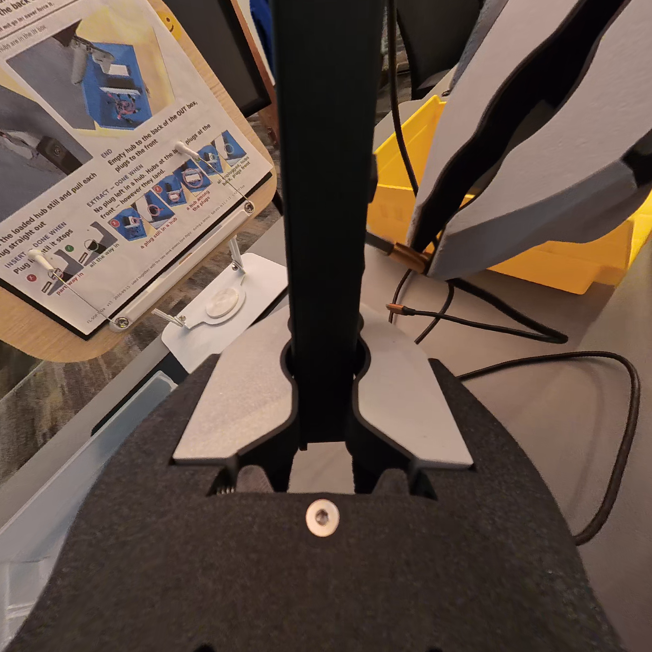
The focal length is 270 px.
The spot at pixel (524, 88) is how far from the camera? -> 8.4 centimetres
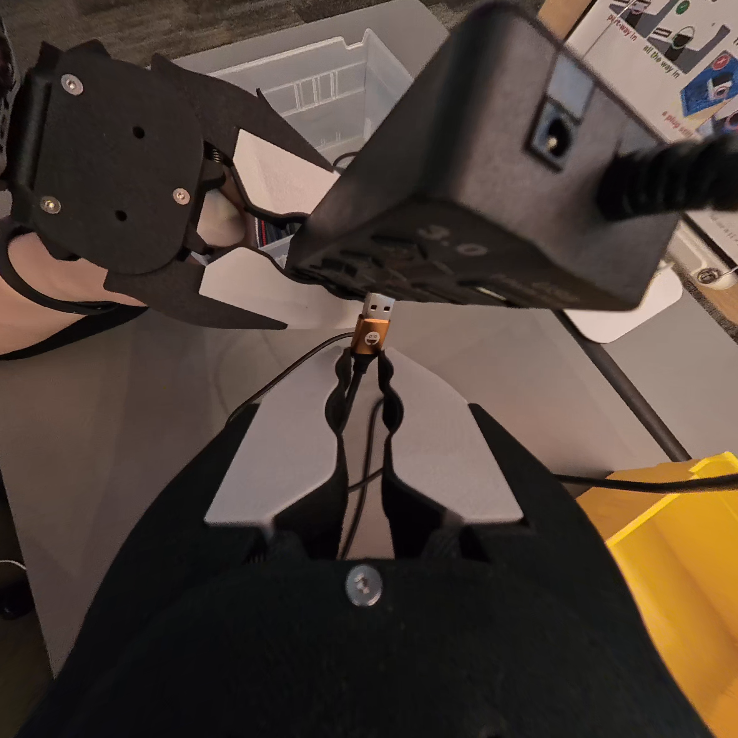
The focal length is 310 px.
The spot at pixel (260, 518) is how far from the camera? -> 6.4 centimetres
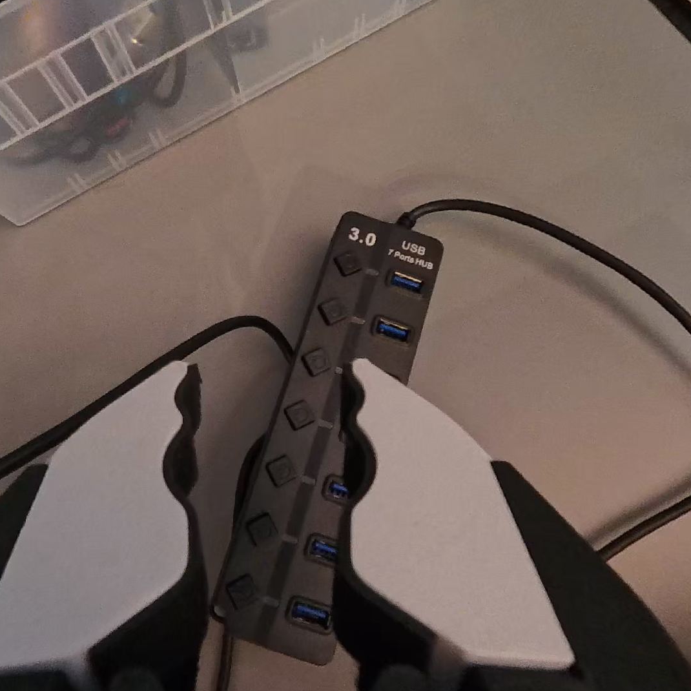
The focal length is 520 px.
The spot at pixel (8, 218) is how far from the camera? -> 24.8 centimetres
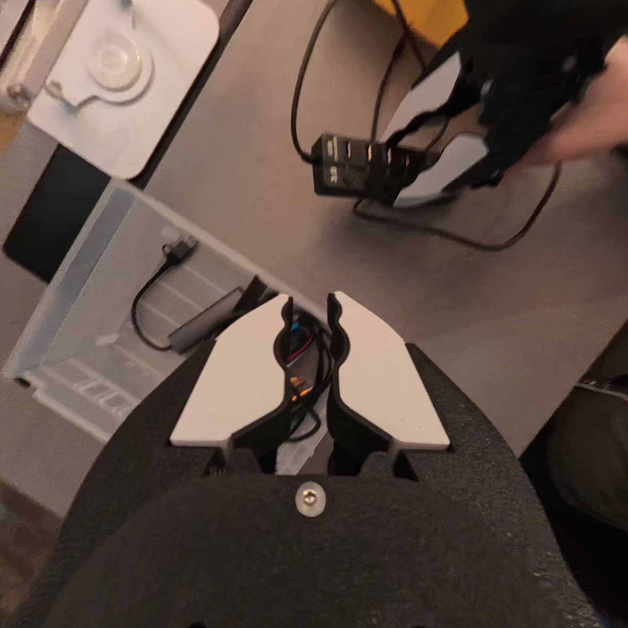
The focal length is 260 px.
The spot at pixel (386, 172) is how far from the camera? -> 25.0 centimetres
